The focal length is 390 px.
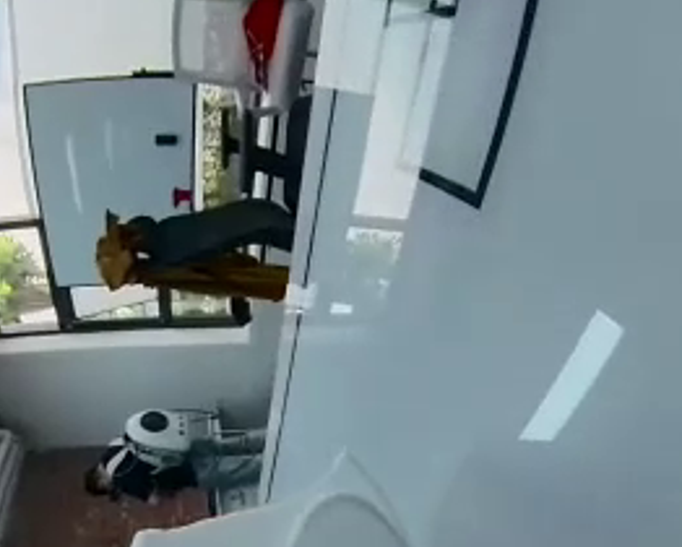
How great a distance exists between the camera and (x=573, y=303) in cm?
11.7

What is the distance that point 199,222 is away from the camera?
1542 mm

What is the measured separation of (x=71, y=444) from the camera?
2.85m

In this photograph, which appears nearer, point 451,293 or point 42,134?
point 451,293

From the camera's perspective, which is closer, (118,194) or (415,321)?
(415,321)

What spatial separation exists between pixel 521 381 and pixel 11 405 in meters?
3.83

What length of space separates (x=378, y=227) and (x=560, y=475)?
16.1 centimetres

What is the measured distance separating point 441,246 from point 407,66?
10.1 cm

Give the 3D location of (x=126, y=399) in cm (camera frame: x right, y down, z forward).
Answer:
(-181.2, 99.1, 287.9)

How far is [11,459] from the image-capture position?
90.42 inches

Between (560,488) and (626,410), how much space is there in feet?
0.11

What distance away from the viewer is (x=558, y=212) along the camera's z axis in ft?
0.41

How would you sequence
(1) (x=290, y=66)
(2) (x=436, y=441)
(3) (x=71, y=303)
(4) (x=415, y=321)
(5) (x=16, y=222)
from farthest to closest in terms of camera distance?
(3) (x=71, y=303), (5) (x=16, y=222), (1) (x=290, y=66), (4) (x=415, y=321), (2) (x=436, y=441)

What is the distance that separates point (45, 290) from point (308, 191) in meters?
3.23

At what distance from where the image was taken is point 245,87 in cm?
195.4

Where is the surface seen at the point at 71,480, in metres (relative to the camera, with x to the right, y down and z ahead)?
(-2.333, 1.674, 2.555)

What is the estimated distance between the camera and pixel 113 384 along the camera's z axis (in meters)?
2.79

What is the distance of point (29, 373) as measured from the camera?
2.49 meters

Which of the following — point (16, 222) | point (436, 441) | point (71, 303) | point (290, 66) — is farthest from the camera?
point (71, 303)

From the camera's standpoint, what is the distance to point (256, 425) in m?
3.45

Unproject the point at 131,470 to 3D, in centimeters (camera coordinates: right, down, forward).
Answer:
(-129.6, 116.6, 198.7)

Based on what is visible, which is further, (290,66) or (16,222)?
(16,222)

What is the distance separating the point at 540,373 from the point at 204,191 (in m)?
3.00
